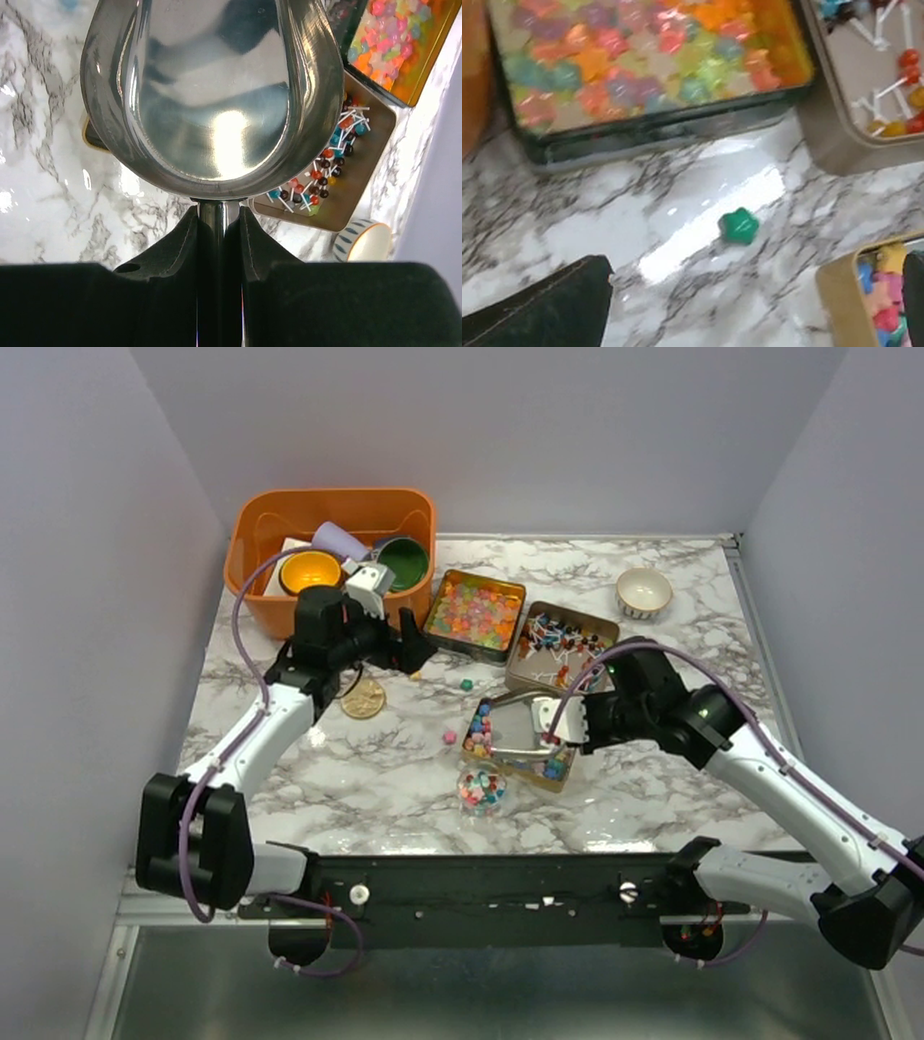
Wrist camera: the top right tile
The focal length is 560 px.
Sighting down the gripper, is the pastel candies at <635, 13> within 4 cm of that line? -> no
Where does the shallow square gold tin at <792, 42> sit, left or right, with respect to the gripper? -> right
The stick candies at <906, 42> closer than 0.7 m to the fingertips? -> yes
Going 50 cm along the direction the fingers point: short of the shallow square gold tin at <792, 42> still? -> no
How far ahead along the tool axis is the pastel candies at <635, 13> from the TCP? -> about 23.4 cm
